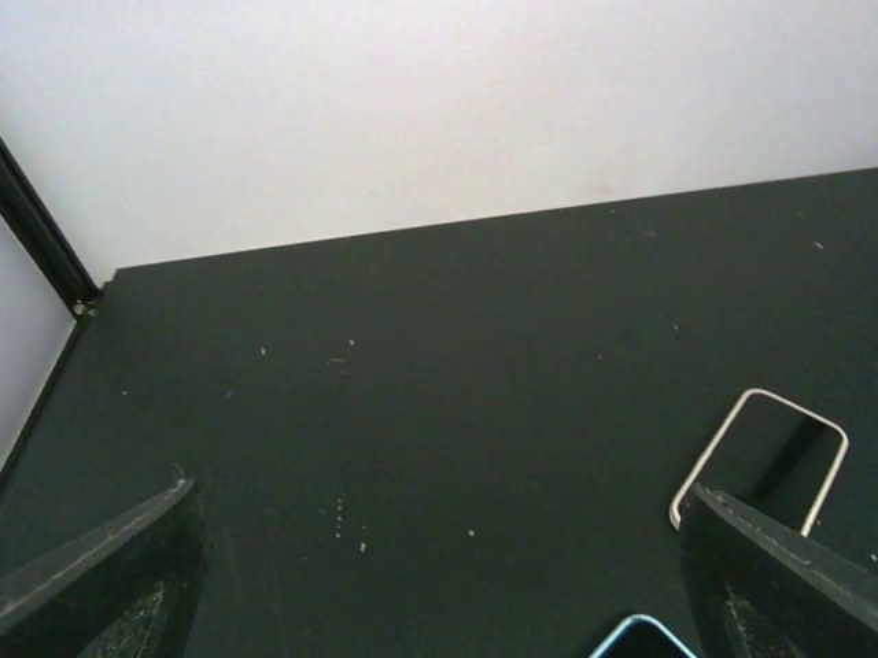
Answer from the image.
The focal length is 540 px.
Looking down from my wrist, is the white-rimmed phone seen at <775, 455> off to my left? no
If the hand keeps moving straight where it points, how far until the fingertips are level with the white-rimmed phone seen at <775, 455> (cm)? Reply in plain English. Projected onto the approach axis, the distance from the fingertips to the white-rimmed phone seen at <775, 455> comes to 25.0 cm.
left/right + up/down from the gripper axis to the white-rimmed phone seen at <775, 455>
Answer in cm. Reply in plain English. The sideways and vertical offset from the gripper's axis to the white-rimmed phone seen at <775, 455> is 24.5 cm to the right and 18.2 cm down.
